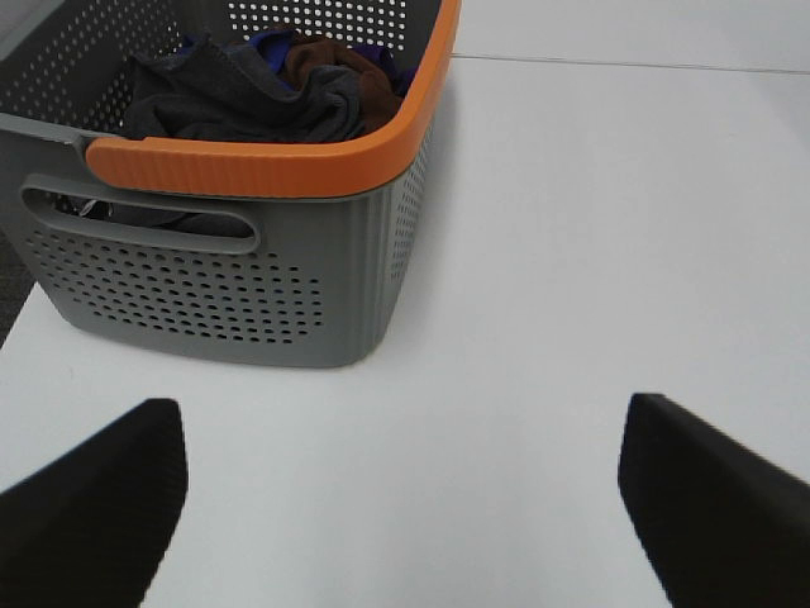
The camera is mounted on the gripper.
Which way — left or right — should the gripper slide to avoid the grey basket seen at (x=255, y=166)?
right

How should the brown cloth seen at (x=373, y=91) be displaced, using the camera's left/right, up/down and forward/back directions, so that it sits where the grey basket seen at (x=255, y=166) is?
42 mm left / 96 mm down / 216 mm back

